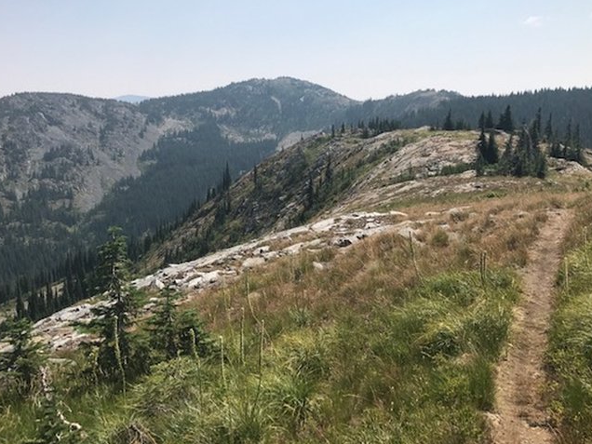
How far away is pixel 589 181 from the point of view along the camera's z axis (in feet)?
152

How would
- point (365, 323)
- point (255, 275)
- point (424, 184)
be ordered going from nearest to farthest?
1. point (365, 323)
2. point (255, 275)
3. point (424, 184)

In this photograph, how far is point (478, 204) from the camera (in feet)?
94.3

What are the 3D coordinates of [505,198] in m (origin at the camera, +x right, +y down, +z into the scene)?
(13.73, -1.53, 30.08)

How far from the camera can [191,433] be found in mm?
6207

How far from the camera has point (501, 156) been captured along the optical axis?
72.2m

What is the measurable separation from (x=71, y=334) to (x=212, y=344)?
425 inches

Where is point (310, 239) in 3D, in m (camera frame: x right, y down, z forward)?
(0.85, 1.04, 27.14)

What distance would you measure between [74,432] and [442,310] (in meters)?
6.98

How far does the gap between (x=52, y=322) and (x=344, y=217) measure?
19.8 m

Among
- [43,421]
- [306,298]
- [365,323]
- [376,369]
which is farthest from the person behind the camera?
[306,298]

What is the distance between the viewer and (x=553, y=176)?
58.9m

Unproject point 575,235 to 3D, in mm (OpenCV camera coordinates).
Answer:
(8872, 438, 14672)

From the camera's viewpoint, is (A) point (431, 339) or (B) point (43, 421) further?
(A) point (431, 339)

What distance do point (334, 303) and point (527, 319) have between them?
16.1 ft

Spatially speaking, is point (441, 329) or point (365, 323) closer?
point (441, 329)

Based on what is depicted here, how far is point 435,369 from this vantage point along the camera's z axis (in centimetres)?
741

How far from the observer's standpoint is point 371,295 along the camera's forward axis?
12613 millimetres

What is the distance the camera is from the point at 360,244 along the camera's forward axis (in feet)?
66.6

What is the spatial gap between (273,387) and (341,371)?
1555 mm

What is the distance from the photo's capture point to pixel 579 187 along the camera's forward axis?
1642 inches

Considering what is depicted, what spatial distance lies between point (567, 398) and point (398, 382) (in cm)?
227

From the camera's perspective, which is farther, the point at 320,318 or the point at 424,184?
the point at 424,184
